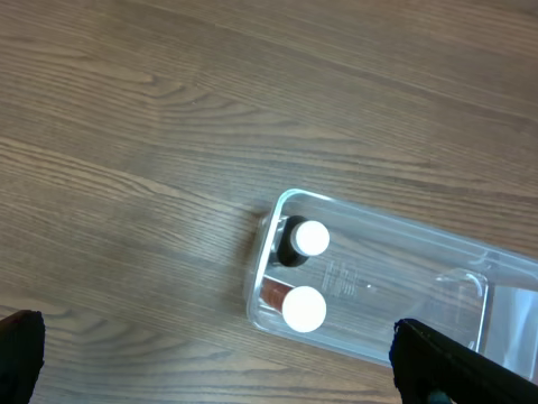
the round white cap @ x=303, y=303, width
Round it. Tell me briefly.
Maybe 0.03 m.
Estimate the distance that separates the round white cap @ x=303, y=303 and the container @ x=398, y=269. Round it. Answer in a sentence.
That's roughly 0.22 m.
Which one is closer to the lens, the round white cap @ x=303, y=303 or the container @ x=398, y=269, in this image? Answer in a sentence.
The round white cap sits closer.
